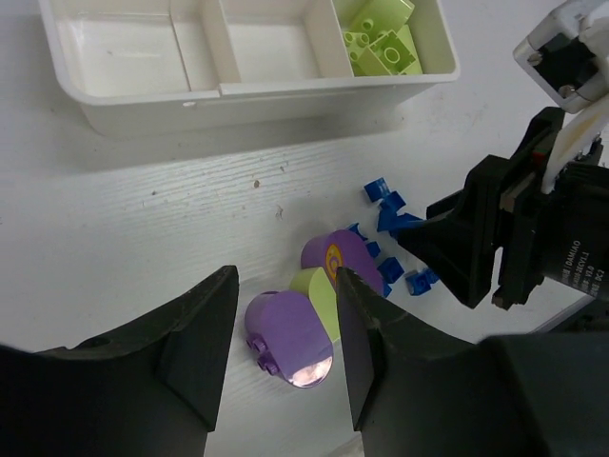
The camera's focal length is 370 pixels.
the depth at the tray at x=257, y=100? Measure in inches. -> 8.8 inches
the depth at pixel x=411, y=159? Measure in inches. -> 13.3 inches
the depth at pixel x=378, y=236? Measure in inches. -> 12.2 inches
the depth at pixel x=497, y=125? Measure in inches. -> 15.8 inches
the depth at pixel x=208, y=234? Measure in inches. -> 9.8 inches
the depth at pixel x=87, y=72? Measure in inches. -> 9.0 inches
